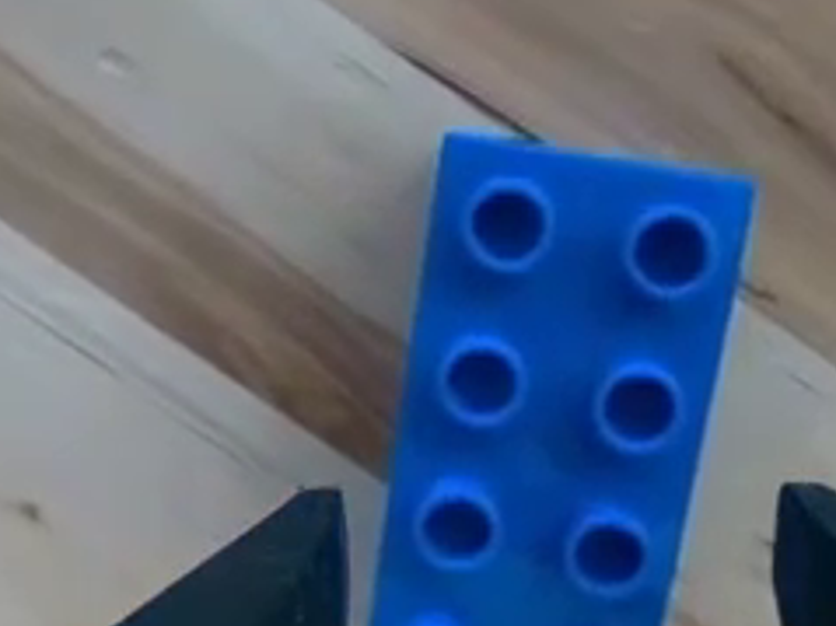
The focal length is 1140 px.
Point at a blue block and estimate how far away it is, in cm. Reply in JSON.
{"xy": [557, 435], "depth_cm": 11.8}
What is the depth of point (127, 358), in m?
0.142
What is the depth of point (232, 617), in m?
0.078
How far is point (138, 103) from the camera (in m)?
0.135
